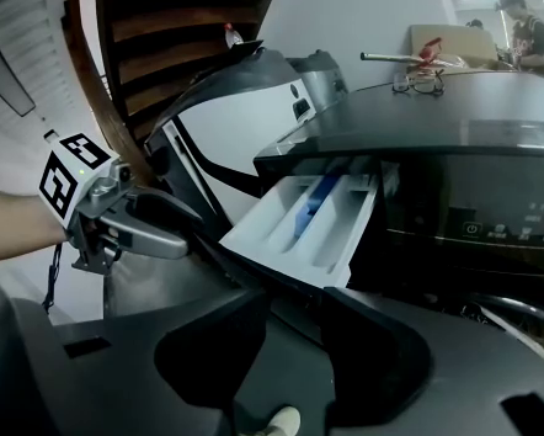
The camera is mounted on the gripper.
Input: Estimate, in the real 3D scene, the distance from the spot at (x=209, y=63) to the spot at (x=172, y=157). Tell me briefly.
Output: Looks like 1.264 m.
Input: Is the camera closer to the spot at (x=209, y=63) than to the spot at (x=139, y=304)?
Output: Yes.
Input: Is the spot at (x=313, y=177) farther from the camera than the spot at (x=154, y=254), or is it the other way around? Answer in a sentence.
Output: The spot at (x=313, y=177) is the more distant one.
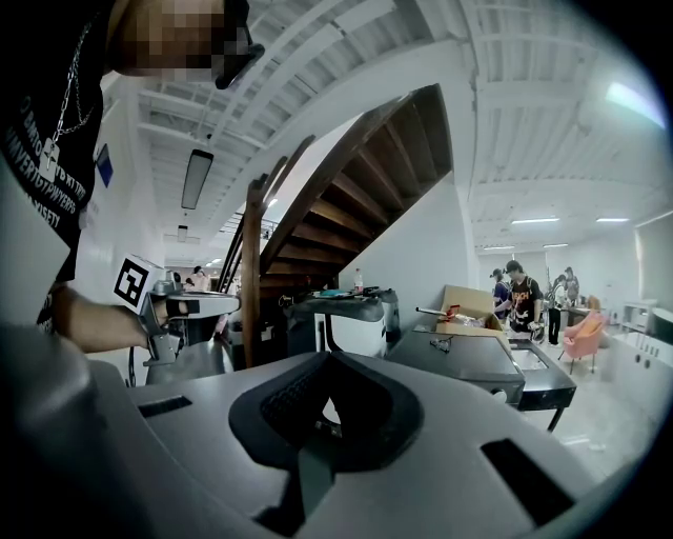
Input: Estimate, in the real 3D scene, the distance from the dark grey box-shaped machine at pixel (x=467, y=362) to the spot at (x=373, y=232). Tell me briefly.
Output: Looks like 1.847 m.
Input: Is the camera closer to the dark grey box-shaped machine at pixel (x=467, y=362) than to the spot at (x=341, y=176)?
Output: Yes.
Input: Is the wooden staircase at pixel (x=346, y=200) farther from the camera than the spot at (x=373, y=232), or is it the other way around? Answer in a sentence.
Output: The spot at (x=373, y=232) is the more distant one.
